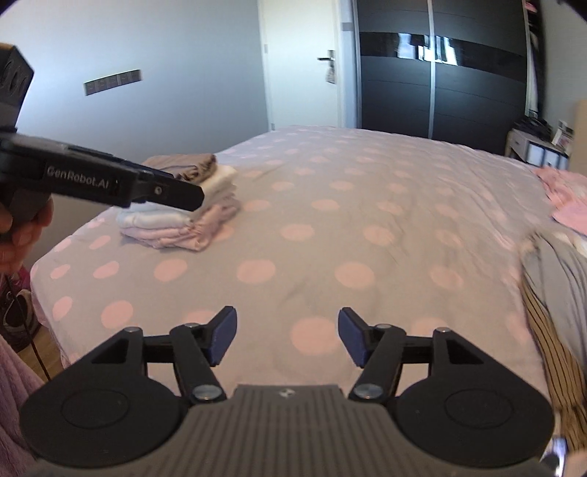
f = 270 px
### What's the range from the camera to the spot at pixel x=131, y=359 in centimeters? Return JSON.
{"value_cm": 6.5}

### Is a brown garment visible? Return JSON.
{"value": true}

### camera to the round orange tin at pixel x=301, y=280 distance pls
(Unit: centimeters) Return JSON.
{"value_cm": null}

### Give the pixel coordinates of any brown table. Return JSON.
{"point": null}

